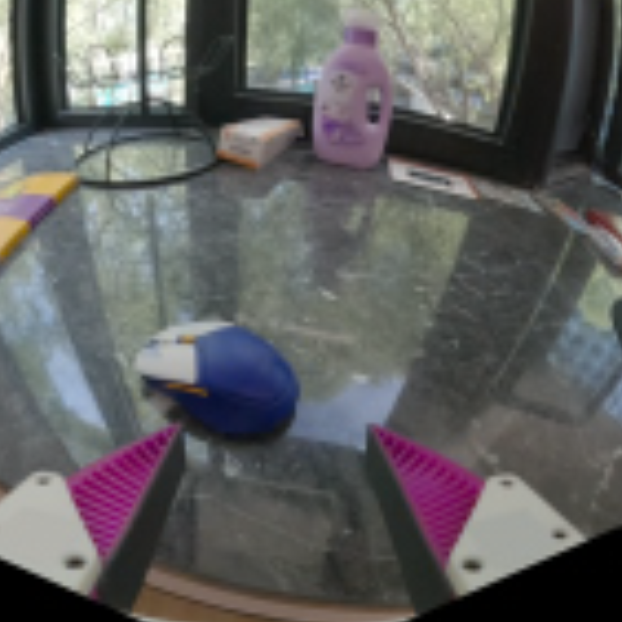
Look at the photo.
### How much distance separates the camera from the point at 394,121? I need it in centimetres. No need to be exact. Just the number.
66

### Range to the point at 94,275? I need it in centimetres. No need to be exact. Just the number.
32

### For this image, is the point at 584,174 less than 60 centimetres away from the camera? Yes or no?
no

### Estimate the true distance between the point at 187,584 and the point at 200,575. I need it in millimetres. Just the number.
20

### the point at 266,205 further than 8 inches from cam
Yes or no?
yes

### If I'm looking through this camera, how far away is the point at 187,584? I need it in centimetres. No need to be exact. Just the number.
16

